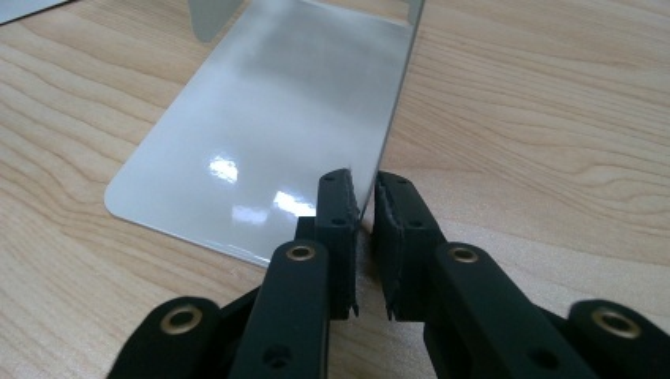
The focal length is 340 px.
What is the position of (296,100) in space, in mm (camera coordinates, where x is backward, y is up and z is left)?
(-142, 37, 16)

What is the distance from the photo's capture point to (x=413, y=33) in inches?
6.59

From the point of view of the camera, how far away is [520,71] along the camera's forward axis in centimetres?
15.8

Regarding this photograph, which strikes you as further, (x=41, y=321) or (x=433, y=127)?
(x=433, y=127)

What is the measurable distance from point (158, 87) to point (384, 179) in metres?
0.108

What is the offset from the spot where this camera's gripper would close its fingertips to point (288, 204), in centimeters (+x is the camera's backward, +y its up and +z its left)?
(-0.5, 0.1, 2.5)

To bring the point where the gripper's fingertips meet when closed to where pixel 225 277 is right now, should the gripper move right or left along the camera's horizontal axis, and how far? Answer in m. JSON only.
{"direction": "left", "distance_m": 0.042}

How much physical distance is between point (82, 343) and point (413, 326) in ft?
0.302

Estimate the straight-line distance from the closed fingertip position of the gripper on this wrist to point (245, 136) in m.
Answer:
0.054

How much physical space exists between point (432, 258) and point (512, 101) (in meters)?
0.109

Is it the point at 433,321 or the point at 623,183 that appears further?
the point at 623,183

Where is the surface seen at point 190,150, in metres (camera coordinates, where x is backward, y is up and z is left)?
(-0.128, 0.014, 0.054)

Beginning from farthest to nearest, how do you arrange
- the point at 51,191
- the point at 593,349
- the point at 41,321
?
the point at 51,191 > the point at 41,321 > the point at 593,349

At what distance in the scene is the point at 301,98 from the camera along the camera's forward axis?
142 millimetres

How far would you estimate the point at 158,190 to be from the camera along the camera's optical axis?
0.389 ft

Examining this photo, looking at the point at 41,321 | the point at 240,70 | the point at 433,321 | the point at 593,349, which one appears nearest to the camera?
the point at 593,349

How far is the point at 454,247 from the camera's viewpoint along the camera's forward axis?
0.072 metres

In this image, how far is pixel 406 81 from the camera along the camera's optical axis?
151mm

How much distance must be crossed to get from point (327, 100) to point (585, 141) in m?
0.106

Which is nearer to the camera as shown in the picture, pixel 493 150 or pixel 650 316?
pixel 650 316

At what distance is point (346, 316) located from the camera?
7.7cm

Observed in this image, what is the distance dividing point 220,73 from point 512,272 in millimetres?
137

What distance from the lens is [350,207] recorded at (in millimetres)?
82

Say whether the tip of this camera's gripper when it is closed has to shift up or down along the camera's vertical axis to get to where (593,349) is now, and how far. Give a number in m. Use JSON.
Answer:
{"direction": "down", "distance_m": 0.018}

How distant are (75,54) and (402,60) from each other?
0.148 meters

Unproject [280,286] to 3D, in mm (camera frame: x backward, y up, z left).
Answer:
(-60, -17, 9)

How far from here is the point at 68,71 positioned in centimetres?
14.8
